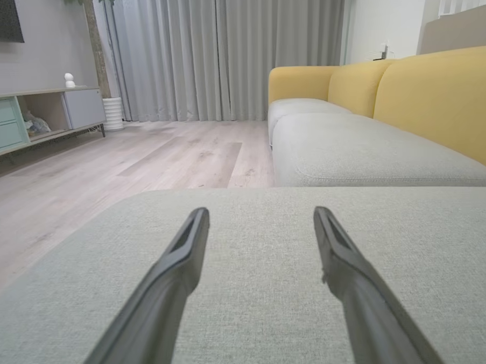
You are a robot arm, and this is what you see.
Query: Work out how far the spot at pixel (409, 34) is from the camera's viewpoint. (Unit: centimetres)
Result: Approximately 172.5 centimetres.
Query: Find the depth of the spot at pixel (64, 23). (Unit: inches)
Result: Roughly 106.4 inches.
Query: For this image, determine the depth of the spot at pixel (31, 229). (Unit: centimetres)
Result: Roughly 110.7 centimetres from the viewpoint.
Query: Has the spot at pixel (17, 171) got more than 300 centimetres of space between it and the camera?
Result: No
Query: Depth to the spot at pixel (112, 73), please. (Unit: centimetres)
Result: The depth is 361.7 centimetres.
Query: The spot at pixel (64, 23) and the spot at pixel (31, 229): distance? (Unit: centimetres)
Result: 253.9 centimetres
